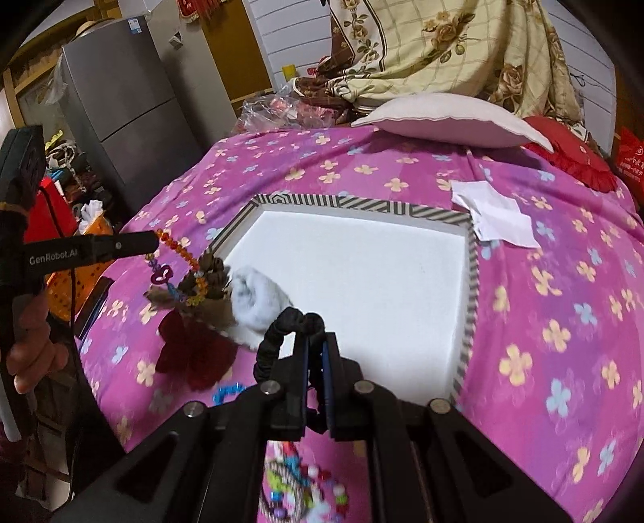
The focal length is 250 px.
camera distance difference pixel [467, 357] vs pixel [316, 340] (millimetres): 40
straight-line distance pixel [170, 412] to pixel [487, 165] (millimetres): 639
pixel [170, 412] depth (millimetres): 216
